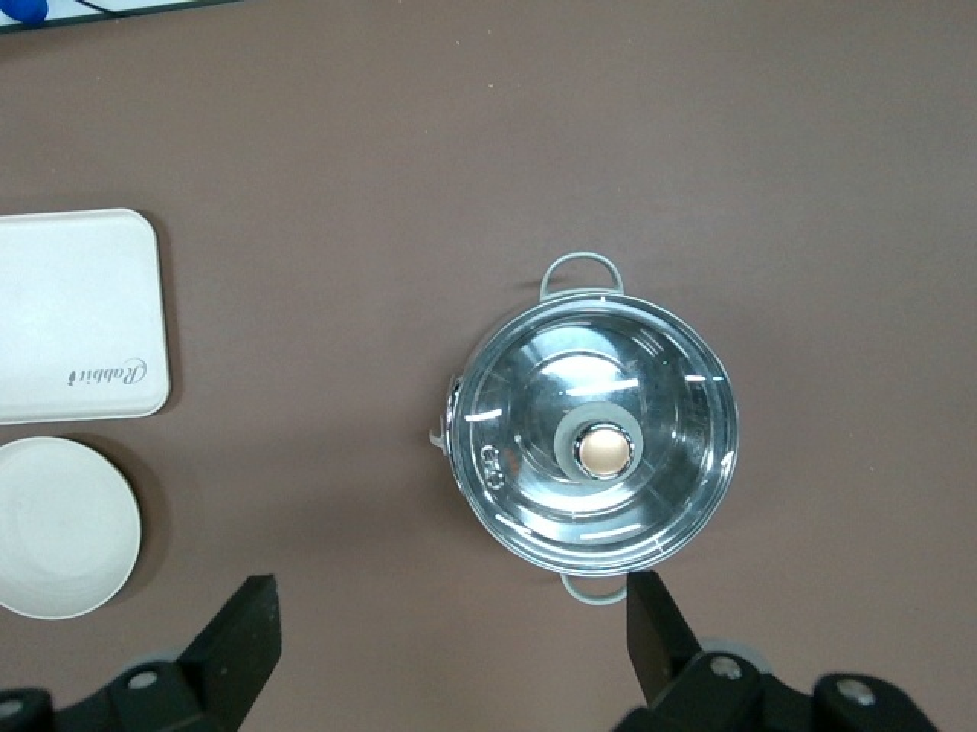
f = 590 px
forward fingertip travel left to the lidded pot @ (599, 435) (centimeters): 28
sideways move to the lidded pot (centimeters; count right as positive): +9
